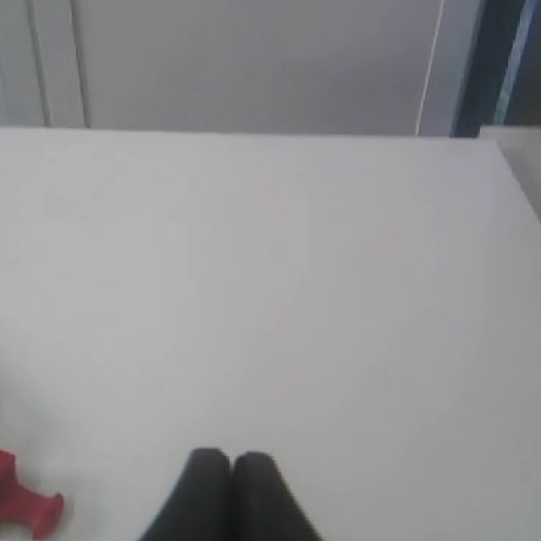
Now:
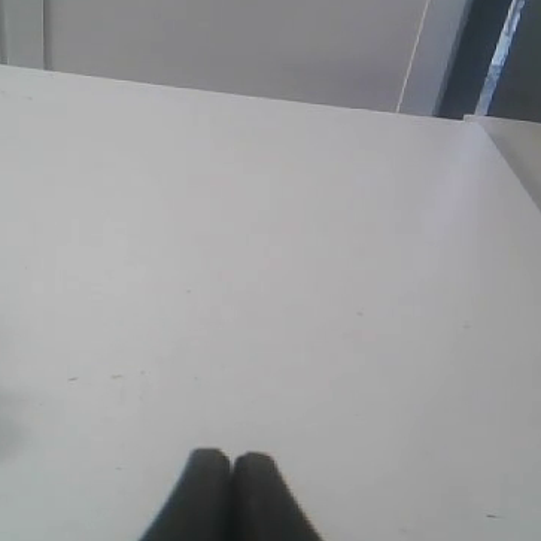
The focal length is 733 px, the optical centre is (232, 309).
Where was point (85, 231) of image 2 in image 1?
[135, 307]
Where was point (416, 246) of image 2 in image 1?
[432, 291]
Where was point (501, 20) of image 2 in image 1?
[516, 16]
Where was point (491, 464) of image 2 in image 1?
[497, 513]
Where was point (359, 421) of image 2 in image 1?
[382, 479]
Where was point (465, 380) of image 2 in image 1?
[476, 430]
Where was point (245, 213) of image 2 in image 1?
[274, 271]
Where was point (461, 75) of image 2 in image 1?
[480, 71]
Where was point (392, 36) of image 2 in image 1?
[410, 39]
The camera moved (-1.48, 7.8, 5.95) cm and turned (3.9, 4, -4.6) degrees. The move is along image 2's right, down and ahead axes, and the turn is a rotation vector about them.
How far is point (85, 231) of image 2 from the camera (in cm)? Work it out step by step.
In image 1: (135, 307)
Lens distortion: small
Corrected for the turn = (135, 307) rotated by (-3.9, -4, 4.6) degrees = (81, 347)
Disparity in y = 347 - 231 = 116 px
Pixels from centre = 347 - 309 = 38 px
Depth = (focal length * move down - pixels from centre * move ahead) / disparity = (733 * 7.8 - 38 * 5.95) / 116 = (5717.4 - 226.1) / 116 = 5491.3 / 116 = 47.3 cm
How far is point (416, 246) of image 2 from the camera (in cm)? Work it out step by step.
In image 1: (432, 291)
Lens distortion: small
Corrected for the turn = (432, 291) rotated by (-3.9, -4, 4.6) degrees = (377, 355)
Disparity in y = 355 - 246 = 109 px
Pixels from centre = 355 - 309 = 46 px
Depth = (focal length * move down - pixels from centre * move ahead) / disparity = (733 * 7.8 - 46 * 5.95) / 109 = (5717.4 - 273.7) / 109 = 5443.7 / 109 = 49.9 cm
